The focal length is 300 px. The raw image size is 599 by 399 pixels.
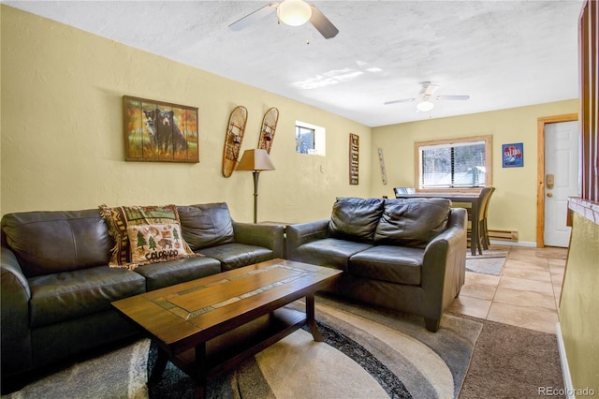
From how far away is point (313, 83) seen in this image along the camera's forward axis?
3717 mm

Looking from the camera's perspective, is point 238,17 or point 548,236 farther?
point 548,236

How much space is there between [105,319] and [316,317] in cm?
136

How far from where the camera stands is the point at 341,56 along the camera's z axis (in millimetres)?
2943

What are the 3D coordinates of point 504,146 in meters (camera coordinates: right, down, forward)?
(3.46, -0.89, 5.02)

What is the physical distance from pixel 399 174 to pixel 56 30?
5.54m

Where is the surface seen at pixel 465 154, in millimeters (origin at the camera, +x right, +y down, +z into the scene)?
(3063, -837, 5473)

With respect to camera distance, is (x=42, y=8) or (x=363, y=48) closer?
(x=42, y=8)

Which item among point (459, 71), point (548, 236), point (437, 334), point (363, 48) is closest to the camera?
point (437, 334)

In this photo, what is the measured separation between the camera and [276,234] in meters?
2.80

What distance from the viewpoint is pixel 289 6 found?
1747 mm

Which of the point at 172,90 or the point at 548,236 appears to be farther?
the point at 548,236

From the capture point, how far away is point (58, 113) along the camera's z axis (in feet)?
7.62

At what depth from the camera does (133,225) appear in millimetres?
2297

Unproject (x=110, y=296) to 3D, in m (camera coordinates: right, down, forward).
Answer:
(-1.12, 0.57, 1.76)

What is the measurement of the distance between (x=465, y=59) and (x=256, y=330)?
3228 mm

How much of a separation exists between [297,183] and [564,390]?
3521 millimetres

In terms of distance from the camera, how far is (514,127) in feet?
16.2

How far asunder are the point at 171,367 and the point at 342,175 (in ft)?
14.3

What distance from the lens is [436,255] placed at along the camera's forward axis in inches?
78.1

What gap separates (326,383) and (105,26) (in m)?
2.98

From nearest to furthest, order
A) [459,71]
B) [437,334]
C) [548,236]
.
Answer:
[437,334] < [459,71] < [548,236]

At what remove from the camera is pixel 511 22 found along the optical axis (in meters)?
2.37
